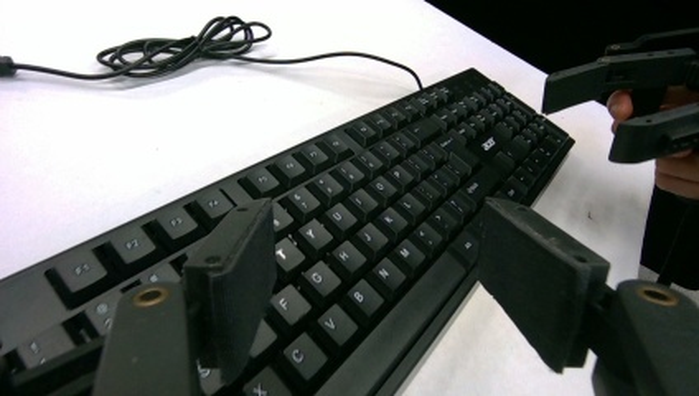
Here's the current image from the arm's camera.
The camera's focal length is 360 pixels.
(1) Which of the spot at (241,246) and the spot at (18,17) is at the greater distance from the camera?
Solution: spot at (18,17)
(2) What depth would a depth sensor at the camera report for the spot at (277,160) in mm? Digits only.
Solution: 199
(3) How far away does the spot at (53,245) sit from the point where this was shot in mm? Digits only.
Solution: 157
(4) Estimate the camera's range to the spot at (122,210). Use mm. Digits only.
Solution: 178
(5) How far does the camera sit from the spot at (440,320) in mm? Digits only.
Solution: 173
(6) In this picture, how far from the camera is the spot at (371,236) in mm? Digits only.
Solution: 186
